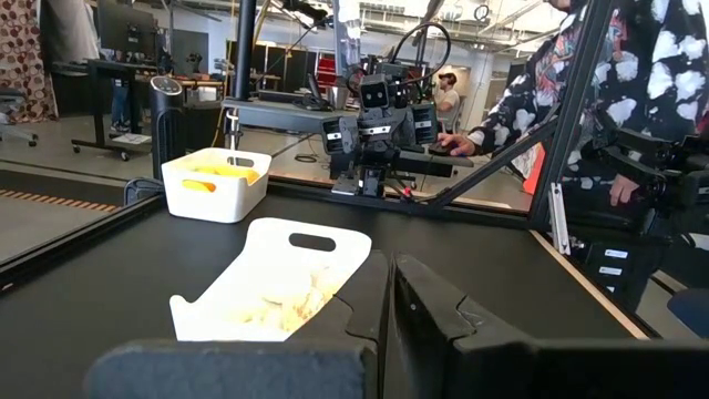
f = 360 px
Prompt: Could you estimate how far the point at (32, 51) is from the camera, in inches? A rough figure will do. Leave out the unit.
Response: 157

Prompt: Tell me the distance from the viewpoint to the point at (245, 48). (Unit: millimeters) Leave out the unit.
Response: 1114

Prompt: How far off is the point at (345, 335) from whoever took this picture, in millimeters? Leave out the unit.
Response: 59

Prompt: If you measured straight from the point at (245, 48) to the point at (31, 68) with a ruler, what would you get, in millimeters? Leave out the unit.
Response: 4541

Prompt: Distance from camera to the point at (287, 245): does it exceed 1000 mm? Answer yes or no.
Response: No

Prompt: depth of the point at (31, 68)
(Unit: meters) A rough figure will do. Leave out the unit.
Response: 4.02

